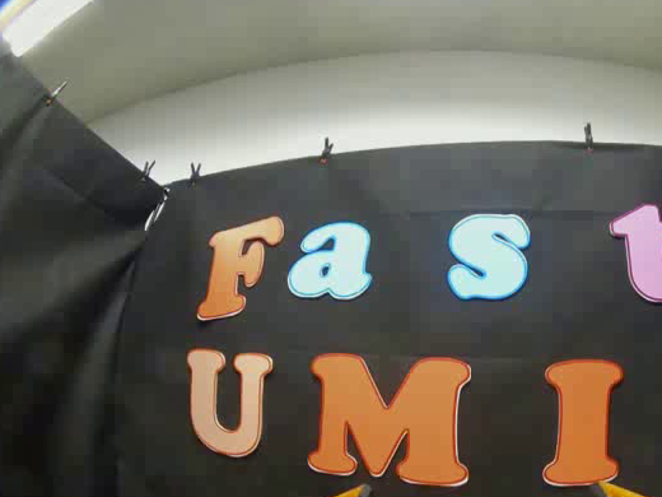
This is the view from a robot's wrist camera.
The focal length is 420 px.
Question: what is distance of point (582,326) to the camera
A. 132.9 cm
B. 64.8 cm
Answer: B. 64.8 cm

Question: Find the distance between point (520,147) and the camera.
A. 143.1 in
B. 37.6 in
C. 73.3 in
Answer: B. 37.6 in

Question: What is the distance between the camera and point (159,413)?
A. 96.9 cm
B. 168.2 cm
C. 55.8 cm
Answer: A. 96.9 cm

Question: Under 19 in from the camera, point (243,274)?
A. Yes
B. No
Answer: B. No

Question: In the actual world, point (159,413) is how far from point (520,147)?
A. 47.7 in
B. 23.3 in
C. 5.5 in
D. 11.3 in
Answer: A. 47.7 in

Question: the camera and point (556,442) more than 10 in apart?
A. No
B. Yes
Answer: B. Yes

